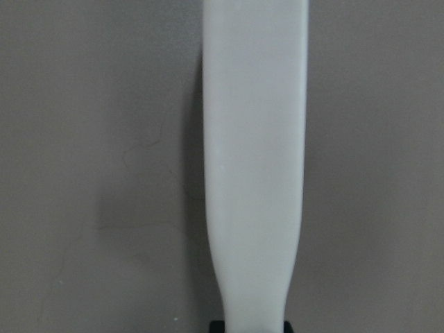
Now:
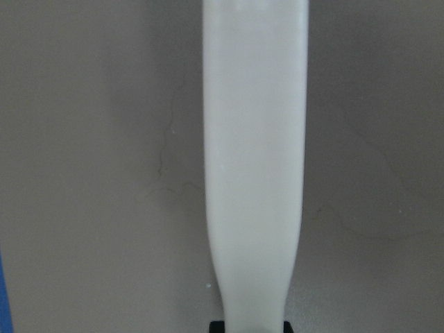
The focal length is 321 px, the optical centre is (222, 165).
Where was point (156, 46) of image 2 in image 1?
[57, 215]
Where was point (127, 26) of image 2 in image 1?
[33, 193]
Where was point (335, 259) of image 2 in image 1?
out of view
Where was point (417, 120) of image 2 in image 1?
hidden
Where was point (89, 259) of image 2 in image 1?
out of view
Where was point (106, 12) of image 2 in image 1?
[15, 177]
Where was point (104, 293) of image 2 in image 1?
out of view
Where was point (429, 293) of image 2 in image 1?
out of view
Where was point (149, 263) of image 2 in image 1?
out of view
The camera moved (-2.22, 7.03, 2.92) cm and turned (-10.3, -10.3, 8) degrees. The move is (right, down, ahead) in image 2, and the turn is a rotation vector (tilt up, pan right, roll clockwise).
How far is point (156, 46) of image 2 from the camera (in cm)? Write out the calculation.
Same point in image 1: (57, 215)
Lens distortion: small
With the camera's turn undone = (57, 215) rotated by (10.3, 10.3, -8) degrees = (130, 172)
Shift in y = 172 − 46 = 126 px
Pixels from centre = 172 − 165 = 7 px
Depth = (focal length × move down − pixels from centre × move ahead) / shift = (321 × 7.03 − 7 × 2.92) / 126 = (2256.63 − 20.44) / 126 = 2236.19 / 126 = 17.7 cm
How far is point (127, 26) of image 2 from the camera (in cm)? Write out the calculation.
Same point in image 1: (33, 193)
Lens distortion: small
With the camera's turn undone = (33, 193) rotated by (10.3, 10.3, -8) degrees = (106, 155)
Shift in y = 155 − 26 = 129 px
Pixels from centre = 155 − 165 = -10 px
Depth = (focal length × move down − pixels from centre × move ahead) / shift = (321 × 7.03 − (-10) × 2.92) / 129 = (2256.63 − (-29.2)) / 129 = 2285.83 / 129 = 17.7 cm
